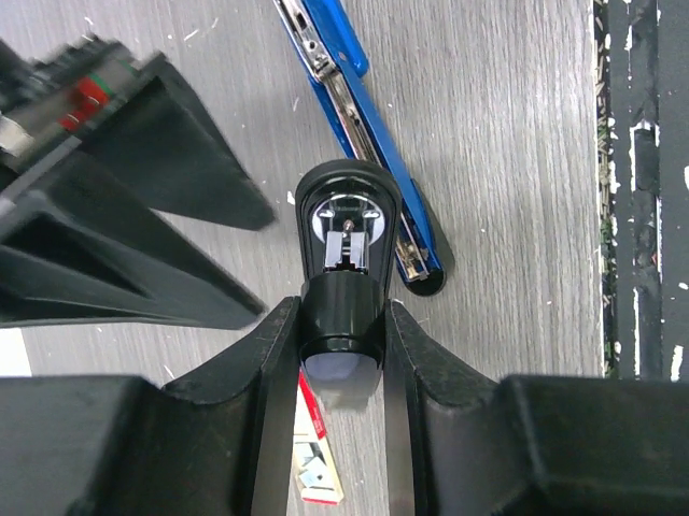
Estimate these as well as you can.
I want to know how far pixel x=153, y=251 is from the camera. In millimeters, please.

121 millimeters

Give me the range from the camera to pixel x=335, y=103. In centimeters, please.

25 centimeters

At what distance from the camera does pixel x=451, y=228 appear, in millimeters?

249 millimeters

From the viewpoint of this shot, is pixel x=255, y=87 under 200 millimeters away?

no

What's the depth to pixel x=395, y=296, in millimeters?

277 millimeters

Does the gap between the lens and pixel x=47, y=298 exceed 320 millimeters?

no

